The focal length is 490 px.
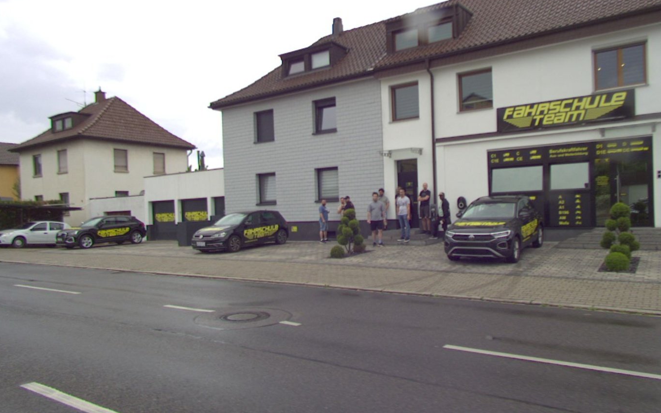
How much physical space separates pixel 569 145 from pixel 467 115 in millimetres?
3516

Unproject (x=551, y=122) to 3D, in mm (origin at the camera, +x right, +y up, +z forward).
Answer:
(7030, 2593, 15189)

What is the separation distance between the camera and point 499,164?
16.2 metres

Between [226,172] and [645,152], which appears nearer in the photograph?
[645,152]

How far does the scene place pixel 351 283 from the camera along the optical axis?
10.7 meters

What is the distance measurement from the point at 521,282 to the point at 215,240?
435 inches

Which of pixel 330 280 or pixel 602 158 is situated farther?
pixel 602 158

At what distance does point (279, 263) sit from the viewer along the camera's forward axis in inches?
558

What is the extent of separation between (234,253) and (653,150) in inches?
542

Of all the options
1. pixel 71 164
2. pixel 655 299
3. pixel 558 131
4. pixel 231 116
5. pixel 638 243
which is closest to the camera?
pixel 655 299

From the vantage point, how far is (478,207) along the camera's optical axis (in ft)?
45.4

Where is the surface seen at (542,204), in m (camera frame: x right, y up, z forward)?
(6.86, 0.08, 15.48)

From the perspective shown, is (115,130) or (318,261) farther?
(115,130)

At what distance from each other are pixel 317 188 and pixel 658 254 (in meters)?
13.0

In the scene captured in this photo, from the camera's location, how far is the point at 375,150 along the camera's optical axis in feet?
62.4

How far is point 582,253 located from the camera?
12.4m

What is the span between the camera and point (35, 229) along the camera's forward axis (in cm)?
2886

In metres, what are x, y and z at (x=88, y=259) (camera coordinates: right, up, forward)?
(-9.21, -1.96, 18.85)

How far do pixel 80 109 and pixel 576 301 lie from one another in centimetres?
4109

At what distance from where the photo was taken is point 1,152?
52046 millimetres

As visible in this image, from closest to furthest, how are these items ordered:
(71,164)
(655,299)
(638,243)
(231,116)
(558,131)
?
(655,299), (638,243), (558,131), (231,116), (71,164)

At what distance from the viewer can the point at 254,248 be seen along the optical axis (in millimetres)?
19513

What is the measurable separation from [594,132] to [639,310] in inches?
353
